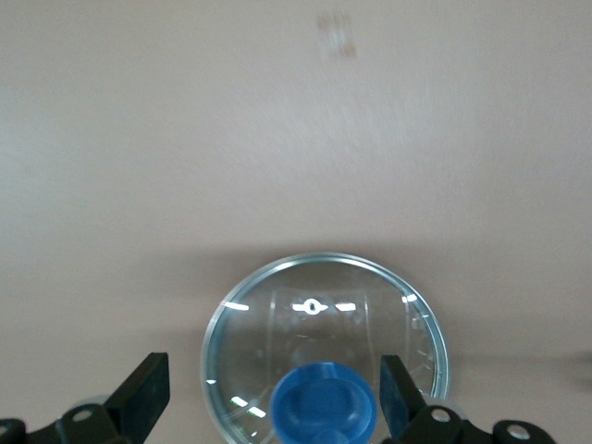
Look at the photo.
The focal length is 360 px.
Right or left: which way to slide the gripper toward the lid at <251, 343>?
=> left
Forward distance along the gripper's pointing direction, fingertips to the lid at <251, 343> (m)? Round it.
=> 0.08
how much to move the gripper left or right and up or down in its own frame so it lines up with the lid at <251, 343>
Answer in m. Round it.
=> left: 0.02, then down: 0.03
